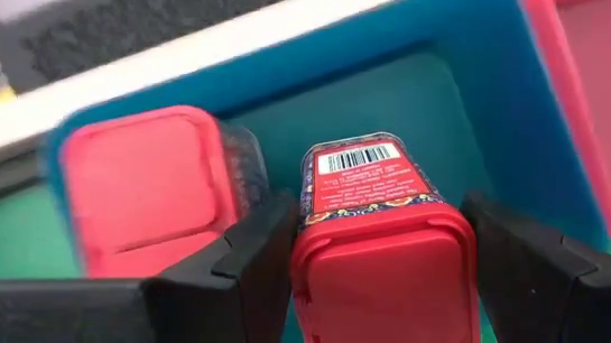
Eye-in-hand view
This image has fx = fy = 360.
**Which side, right or left, should the arm veer to deliberately nudge the lid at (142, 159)? Answer in JSON.**
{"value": "left"}

**If the lid were pushed directly toward the centre of the photo, which way would it move in the image, right or left? Answer in JSON.**
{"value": "right"}

